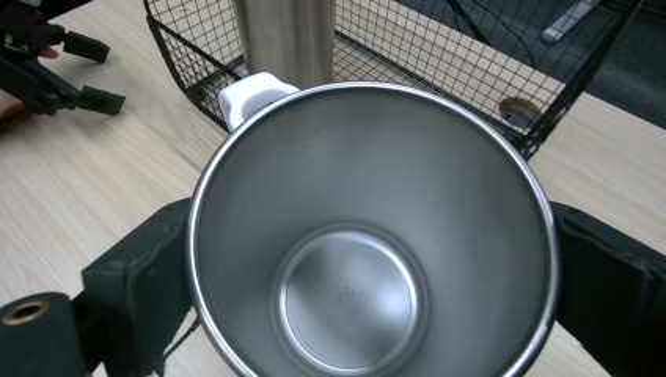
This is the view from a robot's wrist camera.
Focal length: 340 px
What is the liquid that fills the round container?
There's no liquid in it; the container looks empty, with its bare bottom visible.
Which sits in front relative to the camera, the surface at (230, 354) or the surface at (117, 172)? Tell me briefly.
The surface at (230, 354) is closer to the camera.
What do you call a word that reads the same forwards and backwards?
It's called a palindrome, such as "level".
For this image, determine the depth of the surface at (231, 49). Use m. No need to be exact. Tell me briefly.
That's 0.43 m.
How far away does the surface at (514, 289) sit from the point where this was shot (m)? No need to be exact. Tell me briefly.
I'd say 0.08 m.
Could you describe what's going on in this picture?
A round metal container is held between two dark gripper jaws above a light wooden table, and we look straight down into it. Behind it is a black wire mesh basket, and another black gripper-like device shows at the upper left.
Which would the camera see as farther away: the cup located at (369, 236) or the surface at (352, 68)? Tell me briefly.
The surface at (352, 68) is further away.
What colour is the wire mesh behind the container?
Black
